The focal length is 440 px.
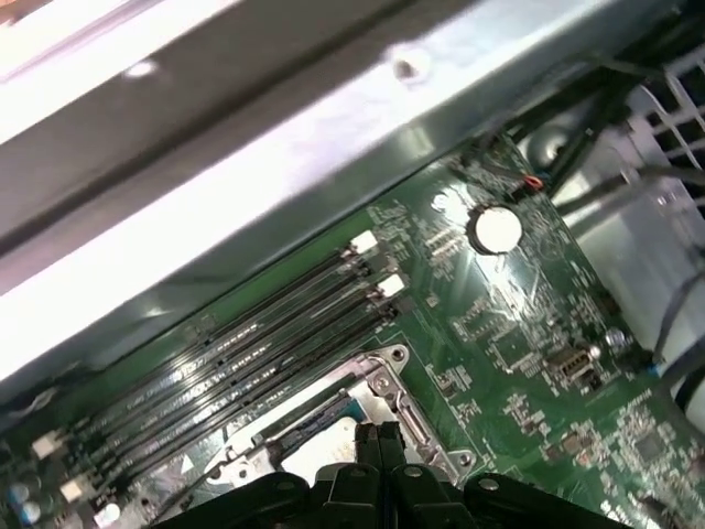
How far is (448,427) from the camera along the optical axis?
0.638ft

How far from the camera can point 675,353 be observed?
213 millimetres

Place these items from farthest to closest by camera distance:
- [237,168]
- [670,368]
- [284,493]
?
[670,368]
[284,493]
[237,168]

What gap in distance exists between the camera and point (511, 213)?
191mm

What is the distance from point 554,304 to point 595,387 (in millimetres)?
41

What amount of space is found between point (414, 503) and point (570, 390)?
0.135 m

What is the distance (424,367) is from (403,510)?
0.101 m

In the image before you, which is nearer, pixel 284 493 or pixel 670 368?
pixel 284 493

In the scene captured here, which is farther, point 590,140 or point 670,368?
point 590,140

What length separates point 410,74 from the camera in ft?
0.141

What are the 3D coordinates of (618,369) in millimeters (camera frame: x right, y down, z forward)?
(123, 46, 199)

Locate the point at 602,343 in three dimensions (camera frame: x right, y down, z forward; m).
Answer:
(0.115, 0.033, 0.199)

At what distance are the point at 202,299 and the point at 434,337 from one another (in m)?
0.102

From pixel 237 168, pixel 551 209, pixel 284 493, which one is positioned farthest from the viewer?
pixel 551 209

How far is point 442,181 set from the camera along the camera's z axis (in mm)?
196

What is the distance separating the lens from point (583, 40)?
0.477 feet

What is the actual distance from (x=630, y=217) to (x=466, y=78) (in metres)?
0.213

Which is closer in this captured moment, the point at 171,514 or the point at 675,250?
the point at 171,514

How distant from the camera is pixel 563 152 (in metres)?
0.208

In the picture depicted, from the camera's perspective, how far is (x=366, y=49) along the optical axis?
0.042 m

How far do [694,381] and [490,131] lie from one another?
153 millimetres

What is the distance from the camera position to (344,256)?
188 mm

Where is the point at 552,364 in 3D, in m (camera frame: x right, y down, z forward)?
(0.089, 0.041, 0.192)
